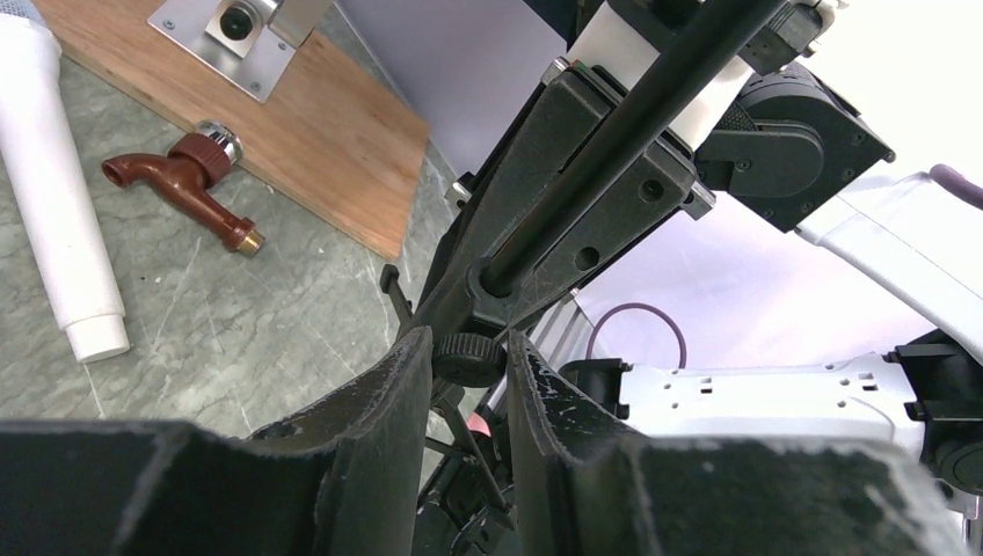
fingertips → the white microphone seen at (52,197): 284 millimetres
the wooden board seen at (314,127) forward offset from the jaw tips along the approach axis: 335 millimetres
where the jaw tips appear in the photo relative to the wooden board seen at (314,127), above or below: Below
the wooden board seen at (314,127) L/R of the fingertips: Left
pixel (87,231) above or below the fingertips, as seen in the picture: Above
